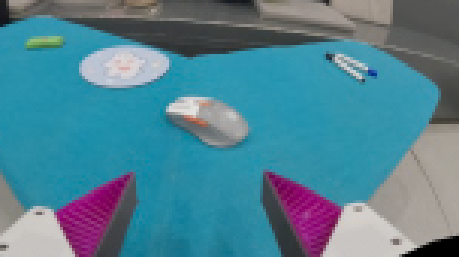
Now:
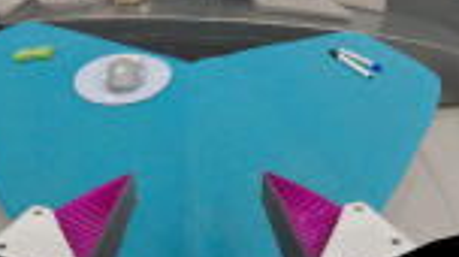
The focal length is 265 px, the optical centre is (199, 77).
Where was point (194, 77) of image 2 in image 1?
[196, 73]
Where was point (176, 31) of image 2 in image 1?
[182, 33]
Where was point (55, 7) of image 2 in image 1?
[69, 6]
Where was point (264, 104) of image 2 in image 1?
[254, 95]
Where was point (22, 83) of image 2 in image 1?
[33, 66]
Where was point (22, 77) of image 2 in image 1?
[33, 61]
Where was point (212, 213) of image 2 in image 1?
[190, 181]
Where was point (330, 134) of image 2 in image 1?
[315, 126]
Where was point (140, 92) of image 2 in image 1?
[139, 78]
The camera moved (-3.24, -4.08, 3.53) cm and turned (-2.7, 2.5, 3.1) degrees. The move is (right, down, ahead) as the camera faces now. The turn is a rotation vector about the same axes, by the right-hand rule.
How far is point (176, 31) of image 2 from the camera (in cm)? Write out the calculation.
Match in image 1: (182, 33)
Lens distortion: small
Corrected for the turn = (182, 33) rotated by (2.7, -2.5, -3.1) degrees = (167, 21)
Shift in y = 21 − 31 = -10 px
Pixels from centre = 21 − 77 = -56 px
Depth = (focal length × move down − pixels from centre × move ahead) ÷ shift = (265 × (-4.08) − (-56) × 3.53) ÷ (-10) = (-1081.2 − (-197.68)) ÷ (-10) = -883.52 ÷ (-10) = 88.4 cm
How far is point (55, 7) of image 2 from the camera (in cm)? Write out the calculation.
Match in image 1: (69, 6)
Lens distortion: too large to triangulate
Estimated depth ≈ 98.3 cm
